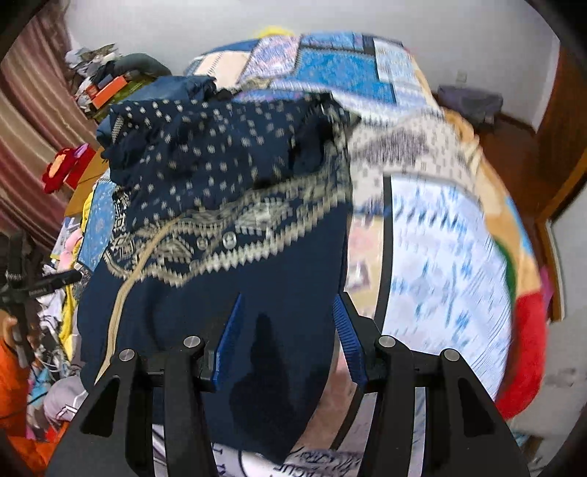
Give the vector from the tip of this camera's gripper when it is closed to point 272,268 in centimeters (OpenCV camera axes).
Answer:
(-1.1, -1.9, 2.8)

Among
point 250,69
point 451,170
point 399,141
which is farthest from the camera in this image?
point 250,69

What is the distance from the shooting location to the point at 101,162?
659 mm

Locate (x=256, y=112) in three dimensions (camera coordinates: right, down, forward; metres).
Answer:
(-0.043, -0.189, 0.287)

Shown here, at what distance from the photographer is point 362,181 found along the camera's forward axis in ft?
0.62

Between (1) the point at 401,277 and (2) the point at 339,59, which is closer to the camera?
(1) the point at 401,277

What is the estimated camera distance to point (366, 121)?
32.2 centimetres

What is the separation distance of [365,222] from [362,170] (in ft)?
0.23

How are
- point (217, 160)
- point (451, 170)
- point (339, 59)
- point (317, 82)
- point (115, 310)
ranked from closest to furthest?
point (115, 310) < point (451, 170) < point (217, 160) < point (317, 82) < point (339, 59)

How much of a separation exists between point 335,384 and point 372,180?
167mm

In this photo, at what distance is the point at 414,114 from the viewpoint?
0.899 ft

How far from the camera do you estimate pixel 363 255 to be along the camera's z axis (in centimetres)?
14.7

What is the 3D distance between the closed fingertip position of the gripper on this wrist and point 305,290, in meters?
0.02

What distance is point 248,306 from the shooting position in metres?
0.14

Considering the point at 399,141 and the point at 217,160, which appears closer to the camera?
the point at 399,141

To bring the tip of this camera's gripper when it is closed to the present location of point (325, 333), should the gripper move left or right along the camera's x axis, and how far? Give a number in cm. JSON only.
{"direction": "right", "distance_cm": 2.3}

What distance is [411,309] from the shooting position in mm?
128

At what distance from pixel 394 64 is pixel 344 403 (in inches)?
28.56

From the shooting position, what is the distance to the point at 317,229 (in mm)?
163

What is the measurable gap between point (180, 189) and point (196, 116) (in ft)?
0.34

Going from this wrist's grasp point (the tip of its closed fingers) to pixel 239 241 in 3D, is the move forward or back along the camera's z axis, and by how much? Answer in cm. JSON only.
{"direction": "forward", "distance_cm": 4.9}

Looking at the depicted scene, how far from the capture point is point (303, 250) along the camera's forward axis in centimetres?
15.8

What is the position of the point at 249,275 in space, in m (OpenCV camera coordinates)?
(-0.026, 0.022, 0.158)

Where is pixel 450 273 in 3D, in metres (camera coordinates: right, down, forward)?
(0.115, 0.021, 0.128)

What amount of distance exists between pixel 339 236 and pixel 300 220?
0.03m

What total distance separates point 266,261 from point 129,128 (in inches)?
14.59

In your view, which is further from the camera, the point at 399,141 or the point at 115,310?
the point at 399,141
